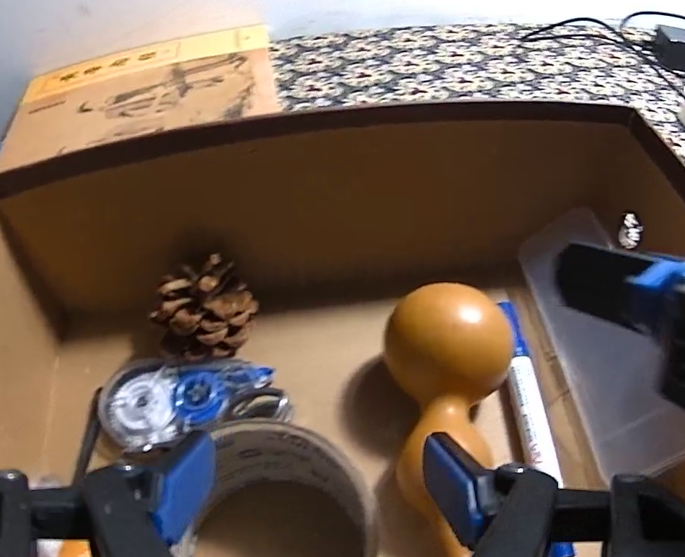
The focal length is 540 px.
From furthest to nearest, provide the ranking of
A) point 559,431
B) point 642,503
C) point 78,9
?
point 78,9
point 559,431
point 642,503

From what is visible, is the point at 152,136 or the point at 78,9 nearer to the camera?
the point at 152,136

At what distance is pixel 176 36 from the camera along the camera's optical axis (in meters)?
0.480

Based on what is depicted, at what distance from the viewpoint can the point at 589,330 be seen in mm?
239

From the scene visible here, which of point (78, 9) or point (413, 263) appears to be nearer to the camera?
point (413, 263)

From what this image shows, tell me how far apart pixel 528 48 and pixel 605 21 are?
155mm

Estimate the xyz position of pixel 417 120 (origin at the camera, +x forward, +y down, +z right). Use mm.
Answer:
(222, -68, 32)

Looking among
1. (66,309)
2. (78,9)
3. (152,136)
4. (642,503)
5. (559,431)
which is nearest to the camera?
(642,503)

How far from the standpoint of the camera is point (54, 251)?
0.242 m

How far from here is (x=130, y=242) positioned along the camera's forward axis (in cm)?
24.7

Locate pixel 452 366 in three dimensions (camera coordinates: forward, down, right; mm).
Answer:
(211, 35, 44)

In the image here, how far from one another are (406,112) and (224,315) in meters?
0.121

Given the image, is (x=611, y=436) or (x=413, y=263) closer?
(x=611, y=436)

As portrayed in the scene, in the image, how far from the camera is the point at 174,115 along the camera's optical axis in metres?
0.398

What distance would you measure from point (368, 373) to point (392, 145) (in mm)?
109

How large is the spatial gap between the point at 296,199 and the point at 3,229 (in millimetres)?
143

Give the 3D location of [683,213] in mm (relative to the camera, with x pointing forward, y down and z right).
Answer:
(203, -31, 151)

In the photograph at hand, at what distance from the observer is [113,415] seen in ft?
0.781

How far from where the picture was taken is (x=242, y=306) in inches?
9.91

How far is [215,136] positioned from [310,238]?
0.072 m

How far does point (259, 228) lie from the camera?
254 mm

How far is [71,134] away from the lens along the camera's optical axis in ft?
1.296

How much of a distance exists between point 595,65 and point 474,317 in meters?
0.391
